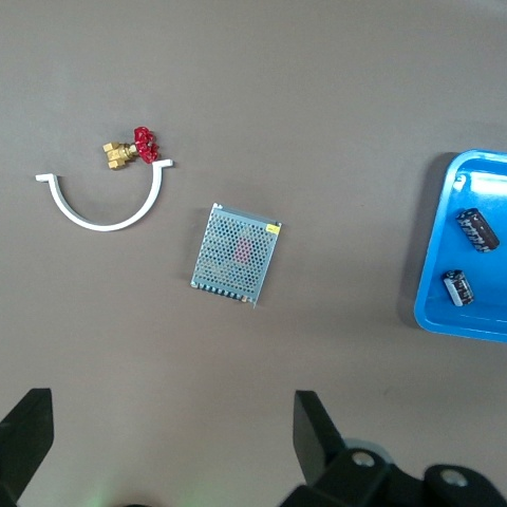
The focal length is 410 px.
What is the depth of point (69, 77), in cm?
58.6
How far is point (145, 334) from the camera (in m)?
0.646
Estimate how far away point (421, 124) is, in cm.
57.7
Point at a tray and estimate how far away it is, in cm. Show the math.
Position in the image: (432, 296)
Edge pixels: (471, 338), (497, 152)
Size in the image = √((497 - 471)² + (338 - 152)²) = 188 px
Actual size ≈ 26.7 cm
Distance = focal length · actual size / size in the image = 410 · 26.7 / 188 = 58.2 cm
